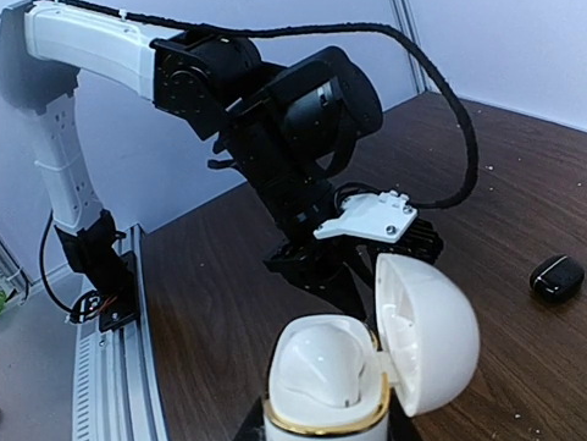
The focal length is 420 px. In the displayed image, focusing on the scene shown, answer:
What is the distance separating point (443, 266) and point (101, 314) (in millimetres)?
486

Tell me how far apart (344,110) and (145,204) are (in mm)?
653

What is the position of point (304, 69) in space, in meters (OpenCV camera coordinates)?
(0.007, -0.102, 0.267)

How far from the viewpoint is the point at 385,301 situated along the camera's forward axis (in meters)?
0.095

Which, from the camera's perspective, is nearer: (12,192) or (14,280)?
(12,192)

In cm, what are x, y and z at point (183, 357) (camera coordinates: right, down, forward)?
(-13.1, 16.2, 46.2)

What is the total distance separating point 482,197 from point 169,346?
445mm

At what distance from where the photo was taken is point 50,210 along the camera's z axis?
743 millimetres

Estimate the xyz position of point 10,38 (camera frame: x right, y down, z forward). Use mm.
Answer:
(-292, -178, 325)

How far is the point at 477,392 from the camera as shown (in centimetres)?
30.0

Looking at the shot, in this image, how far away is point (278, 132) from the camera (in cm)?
31.0

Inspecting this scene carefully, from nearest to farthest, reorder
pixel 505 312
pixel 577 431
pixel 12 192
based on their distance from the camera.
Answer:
pixel 577 431 < pixel 505 312 < pixel 12 192

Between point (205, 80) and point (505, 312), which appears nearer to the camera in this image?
point (205, 80)

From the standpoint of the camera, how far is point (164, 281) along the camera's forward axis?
61.1 centimetres

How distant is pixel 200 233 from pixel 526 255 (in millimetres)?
508

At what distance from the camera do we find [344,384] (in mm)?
63

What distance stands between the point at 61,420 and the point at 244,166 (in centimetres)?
40.4

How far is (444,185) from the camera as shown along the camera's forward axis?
55.8 centimetres

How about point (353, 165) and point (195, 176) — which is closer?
point (353, 165)

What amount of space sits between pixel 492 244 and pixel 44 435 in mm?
591

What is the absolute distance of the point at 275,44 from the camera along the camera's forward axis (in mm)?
782

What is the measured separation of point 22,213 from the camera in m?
0.720

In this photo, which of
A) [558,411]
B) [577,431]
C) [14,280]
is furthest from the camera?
[14,280]
